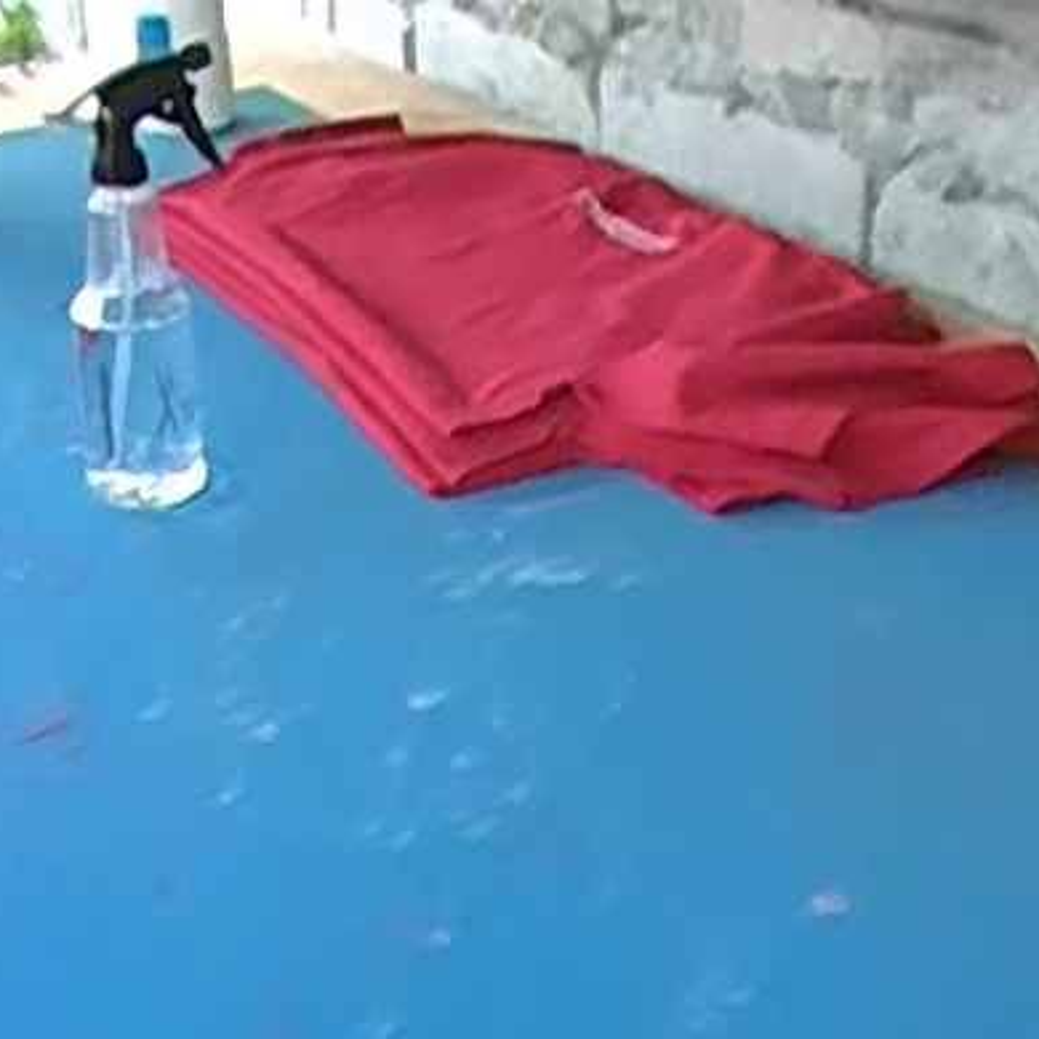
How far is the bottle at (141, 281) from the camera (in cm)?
99.2
